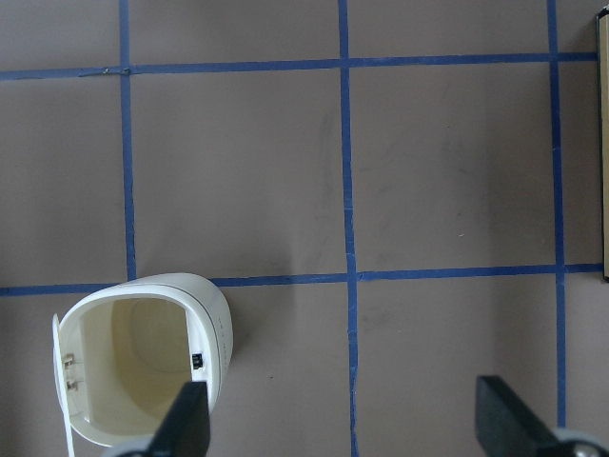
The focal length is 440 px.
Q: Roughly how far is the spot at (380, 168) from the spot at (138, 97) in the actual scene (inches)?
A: 10.8 inches
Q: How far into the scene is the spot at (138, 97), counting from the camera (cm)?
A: 47.8 centimetres
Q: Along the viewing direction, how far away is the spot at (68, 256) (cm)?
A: 48.2 centimetres
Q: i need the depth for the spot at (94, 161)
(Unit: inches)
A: 18.8 inches
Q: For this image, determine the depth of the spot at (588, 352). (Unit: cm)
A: 49.7 centimetres
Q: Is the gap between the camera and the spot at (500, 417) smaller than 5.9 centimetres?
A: no
